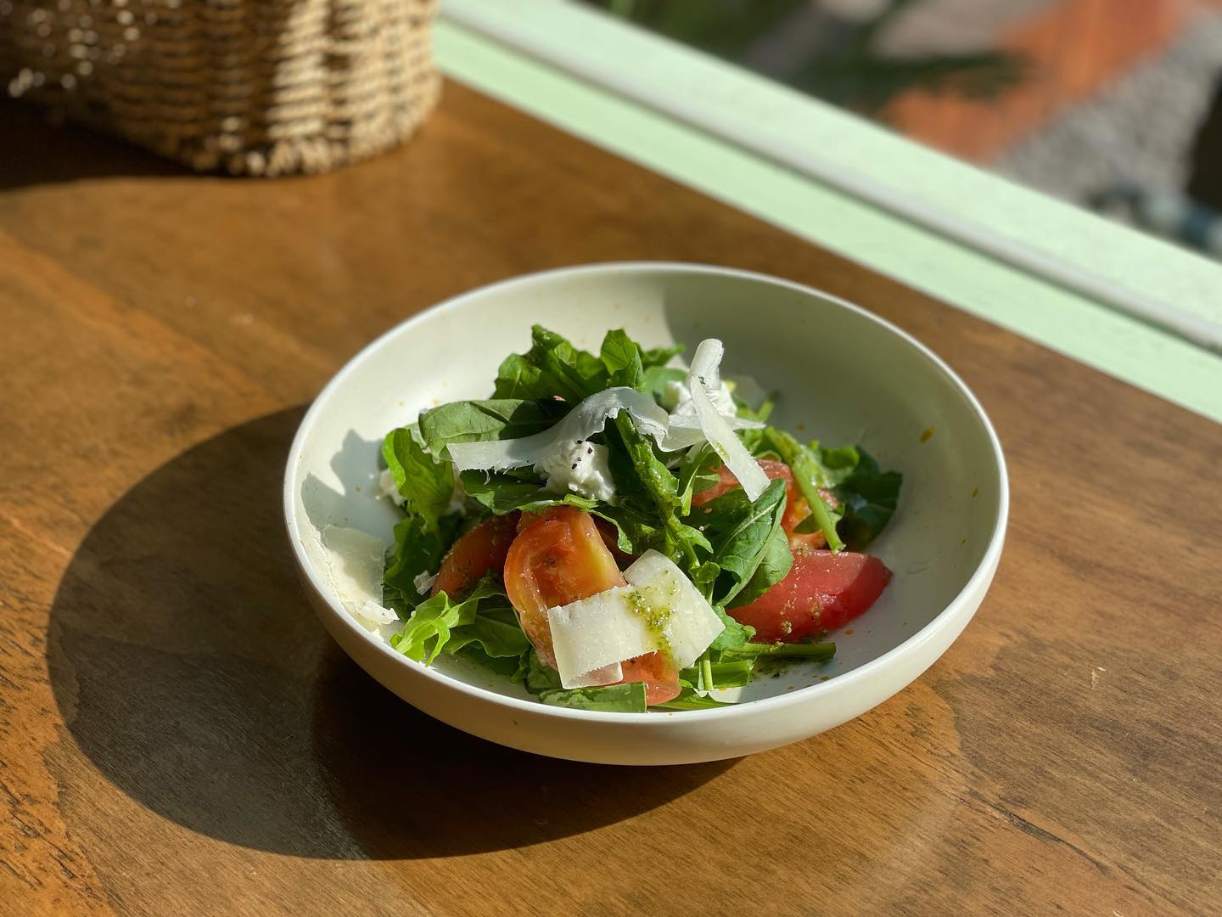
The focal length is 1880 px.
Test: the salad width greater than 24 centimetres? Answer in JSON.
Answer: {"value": false}
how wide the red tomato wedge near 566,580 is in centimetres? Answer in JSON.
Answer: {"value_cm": 3.1}
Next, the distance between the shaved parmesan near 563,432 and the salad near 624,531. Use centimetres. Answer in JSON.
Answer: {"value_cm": 3.3}
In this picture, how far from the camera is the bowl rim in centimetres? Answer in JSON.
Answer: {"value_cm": 47.9}
